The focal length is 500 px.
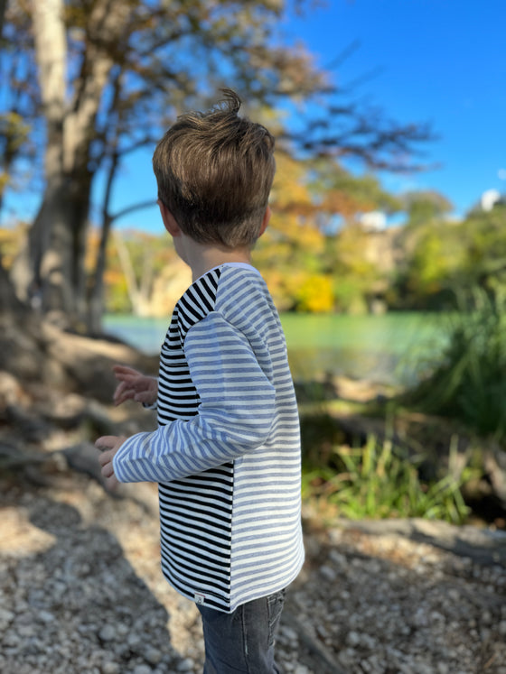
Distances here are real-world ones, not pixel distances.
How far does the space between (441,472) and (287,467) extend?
7.81ft

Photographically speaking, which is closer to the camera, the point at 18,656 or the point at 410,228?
the point at 18,656

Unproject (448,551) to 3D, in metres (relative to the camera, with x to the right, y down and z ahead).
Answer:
(0.91, 1.00, 2.33)

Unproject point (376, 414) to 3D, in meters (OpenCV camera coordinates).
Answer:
(0.96, 0.60, 3.88)

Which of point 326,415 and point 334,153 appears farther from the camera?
point 334,153

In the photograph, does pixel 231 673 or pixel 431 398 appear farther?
pixel 431 398

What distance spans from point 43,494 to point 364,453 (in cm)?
187

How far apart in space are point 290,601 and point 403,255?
2755 centimetres

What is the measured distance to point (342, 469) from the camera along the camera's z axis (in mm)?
3299

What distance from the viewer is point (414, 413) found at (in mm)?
3723

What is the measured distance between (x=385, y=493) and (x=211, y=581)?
2180 mm

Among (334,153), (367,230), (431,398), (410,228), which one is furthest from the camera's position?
(410,228)

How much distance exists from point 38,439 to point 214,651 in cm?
258

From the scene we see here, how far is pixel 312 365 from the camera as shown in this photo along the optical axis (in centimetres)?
855

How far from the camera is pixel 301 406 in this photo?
3711mm

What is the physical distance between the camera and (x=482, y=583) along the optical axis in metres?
2.12

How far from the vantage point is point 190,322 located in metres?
0.91

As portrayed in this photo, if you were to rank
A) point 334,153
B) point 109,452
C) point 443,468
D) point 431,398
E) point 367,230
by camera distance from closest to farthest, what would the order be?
point 109,452 < point 443,468 < point 431,398 < point 334,153 < point 367,230

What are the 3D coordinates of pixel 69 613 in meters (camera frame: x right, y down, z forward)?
(-0.64, 0.96, 1.73)

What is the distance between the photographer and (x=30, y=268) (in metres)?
7.22

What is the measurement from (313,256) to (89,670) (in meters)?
15.5

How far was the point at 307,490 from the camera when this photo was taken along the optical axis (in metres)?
3.00

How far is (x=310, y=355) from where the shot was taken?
10008 mm
